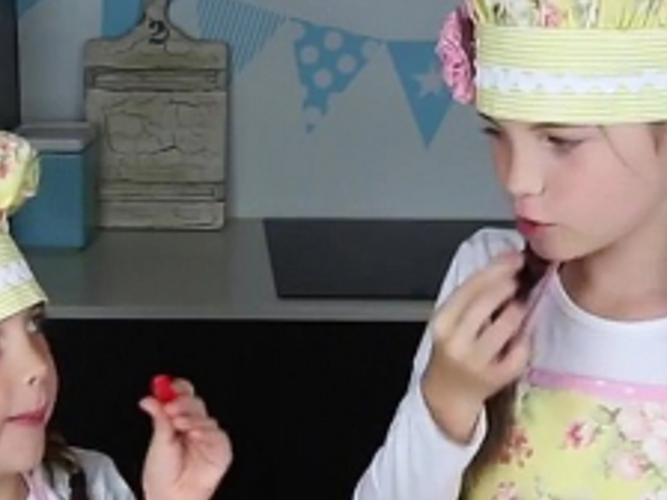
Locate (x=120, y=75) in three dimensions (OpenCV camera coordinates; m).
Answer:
(-0.36, -0.30, 2.19)

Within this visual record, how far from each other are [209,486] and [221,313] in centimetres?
89

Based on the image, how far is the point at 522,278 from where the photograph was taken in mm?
1006

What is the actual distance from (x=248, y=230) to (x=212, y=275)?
0.92ft

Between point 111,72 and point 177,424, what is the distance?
1365 mm

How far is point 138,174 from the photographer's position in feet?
7.28

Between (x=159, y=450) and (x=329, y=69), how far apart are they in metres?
1.44

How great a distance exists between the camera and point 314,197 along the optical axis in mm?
2341

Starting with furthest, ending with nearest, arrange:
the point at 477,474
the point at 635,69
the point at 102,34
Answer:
1. the point at 102,34
2. the point at 477,474
3. the point at 635,69

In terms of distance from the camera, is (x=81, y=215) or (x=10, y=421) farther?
(x=81, y=215)

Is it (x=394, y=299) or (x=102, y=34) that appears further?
(x=102, y=34)

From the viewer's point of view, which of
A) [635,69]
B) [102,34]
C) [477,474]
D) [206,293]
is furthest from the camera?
[102,34]

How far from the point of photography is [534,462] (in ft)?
3.70

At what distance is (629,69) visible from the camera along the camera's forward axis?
0.95m

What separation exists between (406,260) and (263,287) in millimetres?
284

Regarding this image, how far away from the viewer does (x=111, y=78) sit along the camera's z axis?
219 cm

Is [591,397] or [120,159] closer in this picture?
[591,397]

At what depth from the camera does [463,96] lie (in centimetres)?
107

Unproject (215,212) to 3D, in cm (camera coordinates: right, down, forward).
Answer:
(-20, -6, 223)

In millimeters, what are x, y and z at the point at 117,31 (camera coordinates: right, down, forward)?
(-374, -378, 2235)

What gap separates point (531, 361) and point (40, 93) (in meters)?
1.34

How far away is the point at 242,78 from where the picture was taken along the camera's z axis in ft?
7.47

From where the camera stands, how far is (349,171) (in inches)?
92.0
